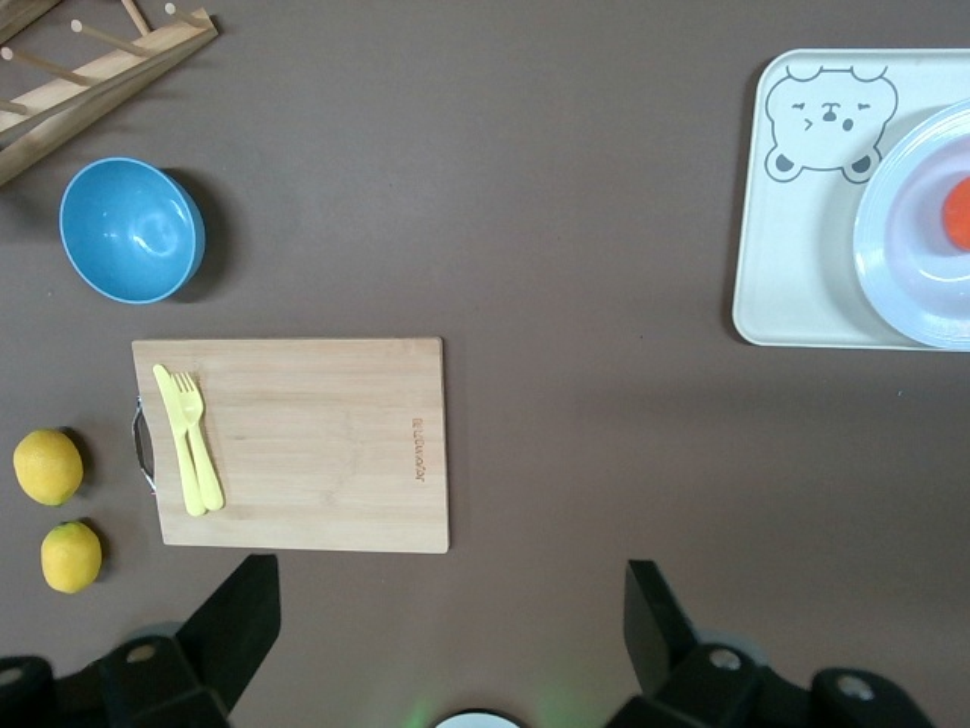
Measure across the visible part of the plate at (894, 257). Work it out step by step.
Actual span ≈ 19.1 cm
Edge pixels: (910, 132), (910, 338)
Span in pixels = 338 - 132 = 206 px
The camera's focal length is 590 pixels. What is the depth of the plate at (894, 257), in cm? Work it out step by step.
Distance = focal length * actual span / span in pixels = 590 * 19.1 / 206 = 54.7 cm
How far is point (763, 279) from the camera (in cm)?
56.7
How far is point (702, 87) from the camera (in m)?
0.536
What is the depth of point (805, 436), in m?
0.598
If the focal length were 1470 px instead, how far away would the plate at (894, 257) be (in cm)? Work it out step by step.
Distance = focal length * actual span / span in pixels = 1470 * 19.1 / 206 = 136.3 cm
